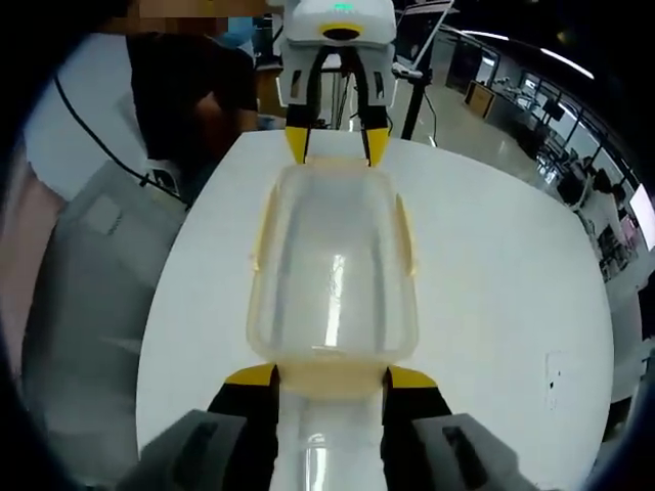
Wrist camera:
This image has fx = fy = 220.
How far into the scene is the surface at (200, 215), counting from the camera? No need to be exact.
27 centimetres
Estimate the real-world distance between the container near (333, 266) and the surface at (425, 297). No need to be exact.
12 centimetres
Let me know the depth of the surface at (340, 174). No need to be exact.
20 centimetres
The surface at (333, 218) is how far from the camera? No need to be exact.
21 centimetres
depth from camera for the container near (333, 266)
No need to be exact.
20 centimetres
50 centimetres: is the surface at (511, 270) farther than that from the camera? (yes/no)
no
